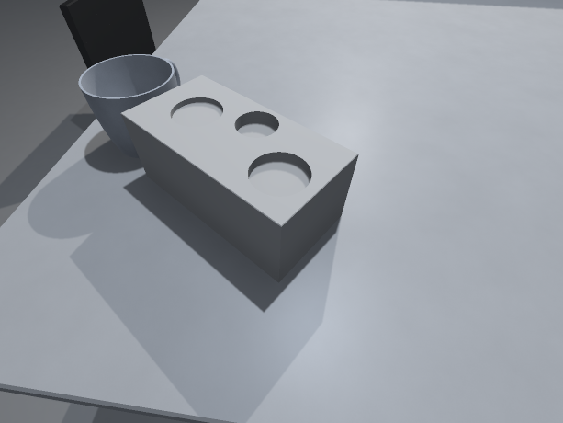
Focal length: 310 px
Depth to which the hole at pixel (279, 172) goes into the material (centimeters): 0.8 centimetres
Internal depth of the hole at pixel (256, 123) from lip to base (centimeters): 1.1 centimetres
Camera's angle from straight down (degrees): 39°
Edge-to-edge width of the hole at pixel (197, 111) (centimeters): 4.4 centimetres
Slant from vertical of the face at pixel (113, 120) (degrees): 3°
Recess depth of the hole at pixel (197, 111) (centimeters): 0.5 centimetres
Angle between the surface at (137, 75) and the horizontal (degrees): 87°
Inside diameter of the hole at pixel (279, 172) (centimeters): 4.4 centimetres
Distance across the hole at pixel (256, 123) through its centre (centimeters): 3.6 centimetres
